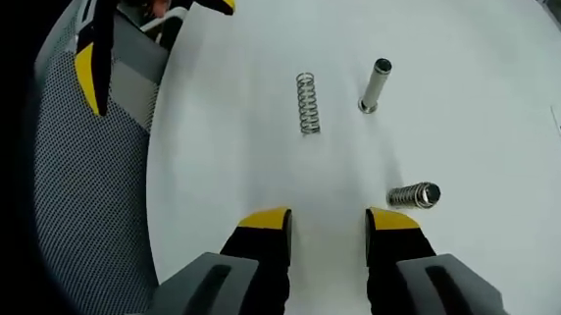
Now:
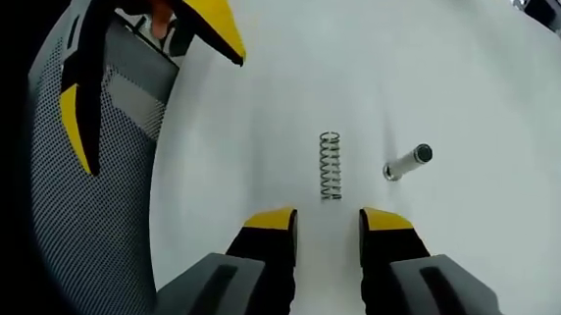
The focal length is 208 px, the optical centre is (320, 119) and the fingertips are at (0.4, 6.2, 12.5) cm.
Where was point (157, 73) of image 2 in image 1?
[151, 58]
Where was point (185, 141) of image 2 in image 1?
[179, 128]
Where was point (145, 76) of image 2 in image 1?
[142, 60]
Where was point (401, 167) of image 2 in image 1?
[372, 92]
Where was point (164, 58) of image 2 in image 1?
[156, 46]
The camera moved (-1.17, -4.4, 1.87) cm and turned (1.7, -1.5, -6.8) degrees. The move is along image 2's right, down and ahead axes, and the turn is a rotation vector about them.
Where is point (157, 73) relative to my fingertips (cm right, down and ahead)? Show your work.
Same point in image 1: (151, 58)
Lens distortion: too large to triangulate
Depth ~ 18.1 cm
Right of the camera ~ -18.9 cm
Down from the camera ~ -5.4 cm
From the fingertips = (right, down, depth) - fingertips = (-18.9, -5.4, 18.1) - (0.4, 6.2, 12.5) = (-19.3, -11.6, 5.6) cm
If I closed now, would that point be between the fingertips? no
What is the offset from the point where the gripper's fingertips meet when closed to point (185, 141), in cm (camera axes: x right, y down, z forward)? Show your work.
Same point in image 1: (179, 128)
Lens distortion: too large to triangulate
Depth ~ 16.4 cm
Right of the camera ~ -12.6 cm
Down from the camera ~ 2.1 cm
From the fingertips = (right, down, depth) - fingertips = (-12.6, 2.1, 16.4) - (0.4, 6.2, 12.5) = (-13.0, -4.1, 3.9) cm
If I closed now, would that point be between the fingertips? no
